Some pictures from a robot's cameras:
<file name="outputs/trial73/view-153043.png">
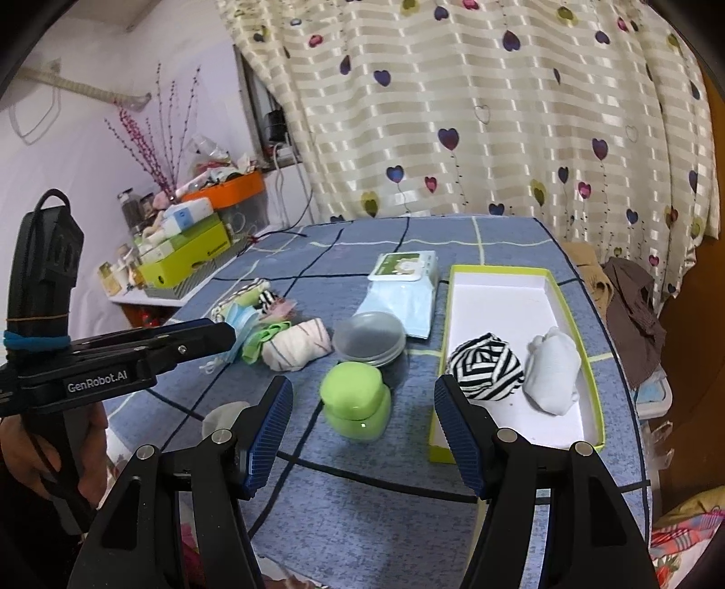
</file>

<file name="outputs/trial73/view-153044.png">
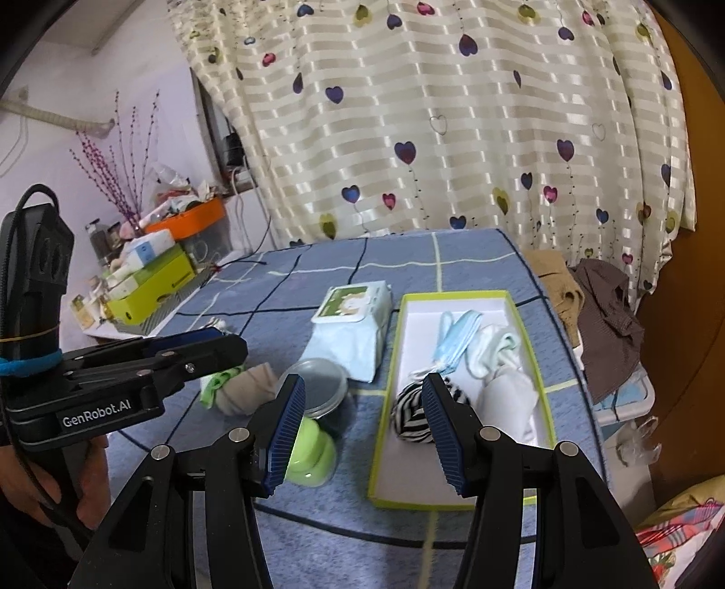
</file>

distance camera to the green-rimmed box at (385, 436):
0.235 metres
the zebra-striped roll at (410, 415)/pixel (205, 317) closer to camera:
the zebra-striped roll at (410, 415)
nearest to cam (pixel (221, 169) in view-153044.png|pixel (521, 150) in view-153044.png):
pixel (521, 150) in view-153044.png
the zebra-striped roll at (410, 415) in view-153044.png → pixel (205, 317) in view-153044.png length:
0.484 metres
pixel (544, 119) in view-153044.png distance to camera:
0.476 metres
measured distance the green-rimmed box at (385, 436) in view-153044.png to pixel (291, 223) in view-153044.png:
0.656 metres
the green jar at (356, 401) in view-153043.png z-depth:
0.206 metres
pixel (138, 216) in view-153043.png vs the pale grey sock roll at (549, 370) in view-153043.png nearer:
the pale grey sock roll at (549, 370) in view-153043.png
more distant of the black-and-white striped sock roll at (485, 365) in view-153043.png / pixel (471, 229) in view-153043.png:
pixel (471, 229) in view-153043.png
